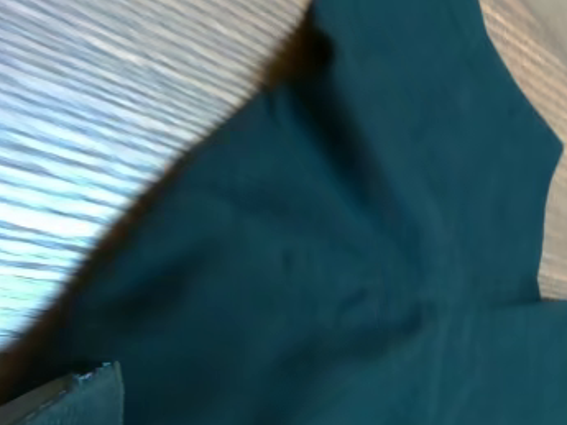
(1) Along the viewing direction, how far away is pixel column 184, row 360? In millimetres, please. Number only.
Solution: 127
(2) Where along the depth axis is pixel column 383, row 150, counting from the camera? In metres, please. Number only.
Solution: 0.177
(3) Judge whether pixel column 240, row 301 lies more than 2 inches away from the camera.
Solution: Yes.
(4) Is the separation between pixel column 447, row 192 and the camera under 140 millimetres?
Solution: No.
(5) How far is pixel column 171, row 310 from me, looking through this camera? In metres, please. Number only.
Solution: 0.125
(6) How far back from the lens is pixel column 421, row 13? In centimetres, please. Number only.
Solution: 19.9
